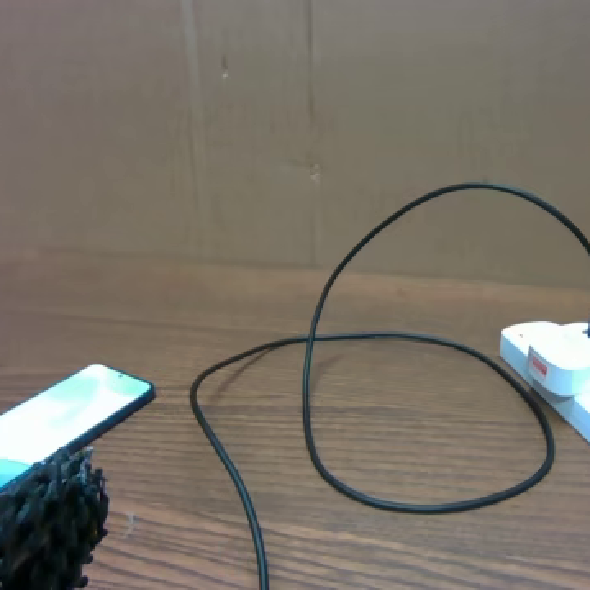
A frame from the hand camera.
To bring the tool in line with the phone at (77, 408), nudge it left.
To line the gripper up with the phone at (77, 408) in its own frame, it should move 218 millimeters left and 170 millimeters down.
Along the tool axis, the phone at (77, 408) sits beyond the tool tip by 247 millimeters.
